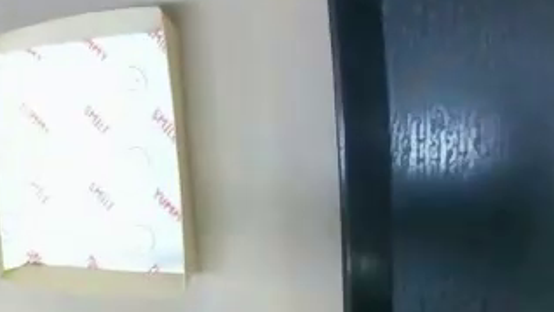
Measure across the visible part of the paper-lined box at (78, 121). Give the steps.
True span ≈ 16.2 cm
Edges: (70, 17), (91, 290)
Apparent span = √((91 - 70)² + (290 - 17)²) = 274 px
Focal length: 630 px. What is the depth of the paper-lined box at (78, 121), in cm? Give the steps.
Depth = focal length · true span / apparent span = 630 · 16.2 / 274 = 37.2 cm
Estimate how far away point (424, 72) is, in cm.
26.1
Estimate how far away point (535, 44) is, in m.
0.235
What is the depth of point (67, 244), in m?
0.381
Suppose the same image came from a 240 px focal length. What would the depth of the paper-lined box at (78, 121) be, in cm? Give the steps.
Depth = focal length · true span / apparent span = 240 · 16.2 / 274 = 14.2 cm
